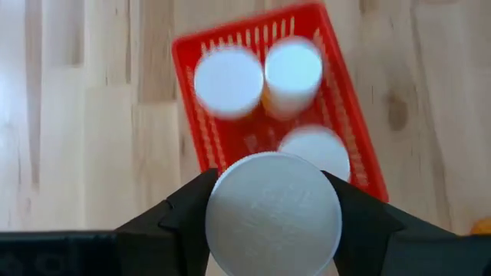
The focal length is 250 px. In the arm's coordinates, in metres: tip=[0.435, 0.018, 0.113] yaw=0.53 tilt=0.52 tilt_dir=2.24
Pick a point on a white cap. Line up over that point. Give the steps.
White cap: pixel (272, 211)
Where the gripper would land: (269, 183)
Offset right in the picture ≈ 0.001 m
Offset up in the picture ≈ -0.009 m
Picture right, in the arm's axes = (cos(yaw), sin(yaw)) = (cos(0.53), sin(0.53)) = (0.863, 0.506)
Picture up, in the arm's axes = (-sin(yaw), cos(yaw)) = (-0.506, 0.863)
Move = offset right × picture right + offset up × picture up = 0.001 × (0.863, 0.506) + (-0.009) × (-0.506, 0.863) = (0.005, -0.007) m
Goal = tip + move = (0.435, 0.018) + (0.005, -0.007) = (0.440, 0.011) m
Length of the move = √(0.005² + (-0.007)²) = 0.009 m
Already lined up (within 0.02 m)? 0.009 < 0.02, so yes
